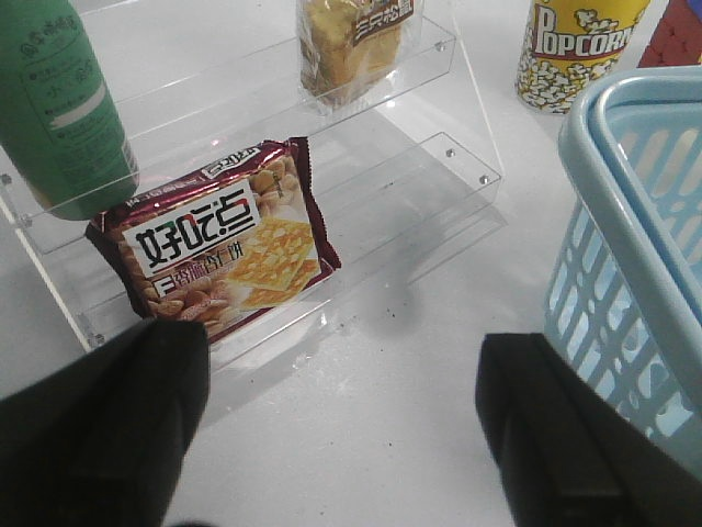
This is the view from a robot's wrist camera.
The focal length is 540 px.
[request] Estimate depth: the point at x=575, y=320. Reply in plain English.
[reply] 0.346 m from the camera.
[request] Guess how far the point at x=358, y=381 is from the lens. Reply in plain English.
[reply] Roughly 0.385 m.
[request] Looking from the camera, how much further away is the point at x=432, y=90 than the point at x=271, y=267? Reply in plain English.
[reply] Roughly 0.232 m.
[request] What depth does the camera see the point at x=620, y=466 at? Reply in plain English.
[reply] Estimated at 0.073 m.
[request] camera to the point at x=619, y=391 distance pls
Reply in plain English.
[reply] Estimated at 0.297 m.
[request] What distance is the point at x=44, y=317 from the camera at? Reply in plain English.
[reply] Depth: 0.416 m.
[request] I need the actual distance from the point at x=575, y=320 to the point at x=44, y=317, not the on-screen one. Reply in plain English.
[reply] About 0.385 m, straight-line.
